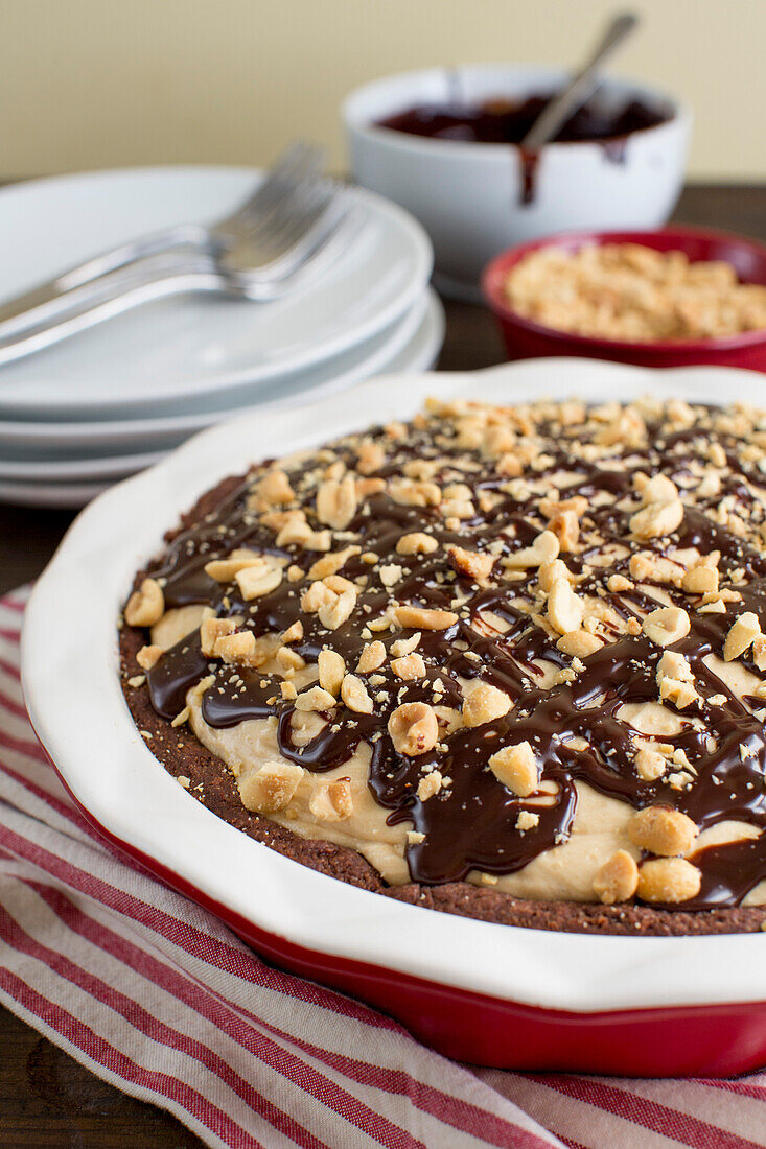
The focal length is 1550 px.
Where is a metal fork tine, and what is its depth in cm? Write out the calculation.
Pixel: (306, 236)
Endpoints: (264, 280), (344, 194)
Size in the image = √((344 − 264)² + (280 − 194)²) = 117 px
Actual size ≈ 4.1 cm
Distance from the camera = focal length × actual size ÷ size in the image = 1550 × 4.1 ÷ 117 = 54.3 cm
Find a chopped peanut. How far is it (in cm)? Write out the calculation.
Pixel: (663, 830)
Endpoints: (630, 825), (695, 837)
Size in the image = √((695 − 630)² + (837 − 825)²) = 66 px
Actual size ≈ 1.5 cm
Distance from the camera = focal length × actual size ÷ size in the image = 1550 × 1.5 ÷ 66 = 35.2 cm
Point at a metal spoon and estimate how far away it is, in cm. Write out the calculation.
Pixel: (578, 85)
Endpoints: (527, 150), (632, 13)
Size in the image = √((632 − 527)² + (150 − 13)²) = 173 px
Actual size ≈ 6.7 cm
Distance from the camera = focal length × actual size ÷ size in the image = 1550 × 6.7 ÷ 173 = 60.0 cm
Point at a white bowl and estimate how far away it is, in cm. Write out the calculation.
Pixel: (494, 171)
Endpoints: (353, 158), (681, 179)
Size in the image = √((681 − 353)² + (179 − 158)²) = 329 px
Actual size ≈ 12.1 cm
Distance from the camera = focal length × actual size ÷ size in the image = 1550 × 12.1 ÷ 329 = 57.0 cm
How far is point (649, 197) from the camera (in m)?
0.581
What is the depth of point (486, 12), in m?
0.740
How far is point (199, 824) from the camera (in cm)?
35.3
